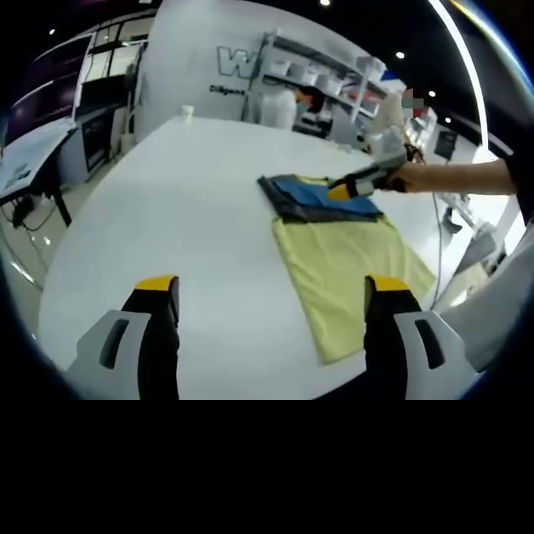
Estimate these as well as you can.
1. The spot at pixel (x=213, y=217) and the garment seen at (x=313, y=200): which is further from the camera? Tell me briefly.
The garment seen at (x=313, y=200).
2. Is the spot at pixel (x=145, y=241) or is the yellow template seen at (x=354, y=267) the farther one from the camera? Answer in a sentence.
The yellow template seen at (x=354, y=267), it's more distant.
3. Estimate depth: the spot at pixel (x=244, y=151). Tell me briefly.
Around 61.6 centimetres.
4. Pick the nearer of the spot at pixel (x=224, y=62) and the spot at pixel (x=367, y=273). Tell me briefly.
Should be the spot at pixel (x=367, y=273).
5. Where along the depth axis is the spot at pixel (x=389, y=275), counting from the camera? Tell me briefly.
27.2 centimetres from the camera.
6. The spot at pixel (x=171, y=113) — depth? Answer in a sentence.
Its depth is about 208.2 centimetres.
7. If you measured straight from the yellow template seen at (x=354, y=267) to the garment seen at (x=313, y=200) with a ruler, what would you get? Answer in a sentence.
I'd say 19.3 centimetres.
